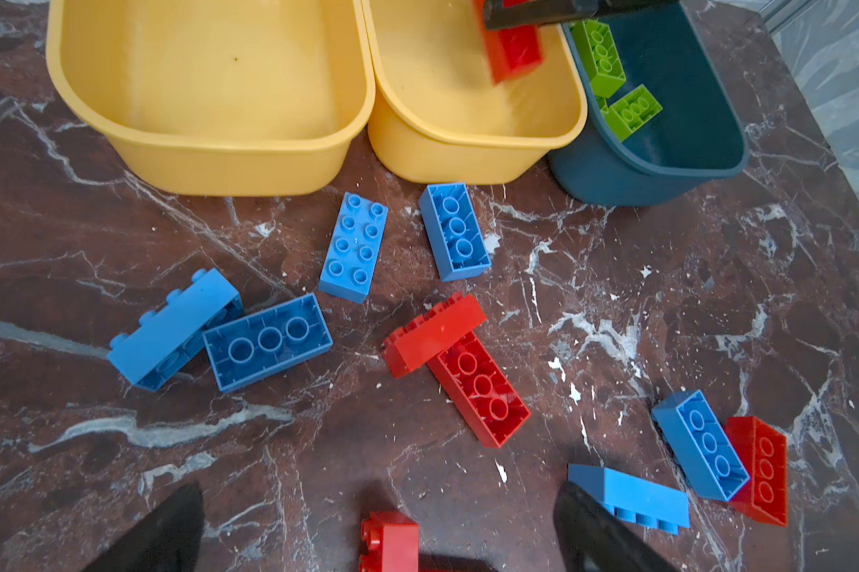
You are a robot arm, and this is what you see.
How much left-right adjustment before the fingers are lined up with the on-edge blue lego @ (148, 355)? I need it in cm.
Left: 11.0 centimetres

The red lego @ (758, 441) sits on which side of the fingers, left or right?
Right

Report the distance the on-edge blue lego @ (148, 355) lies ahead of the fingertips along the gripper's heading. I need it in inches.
About 3.3 inches

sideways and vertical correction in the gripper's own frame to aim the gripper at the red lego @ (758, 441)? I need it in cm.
Right: 29.2 centimetres, down: 12.2 centimetres

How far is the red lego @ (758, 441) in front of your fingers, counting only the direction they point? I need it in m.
About 0.133 metres

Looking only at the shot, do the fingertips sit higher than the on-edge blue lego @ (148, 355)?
No

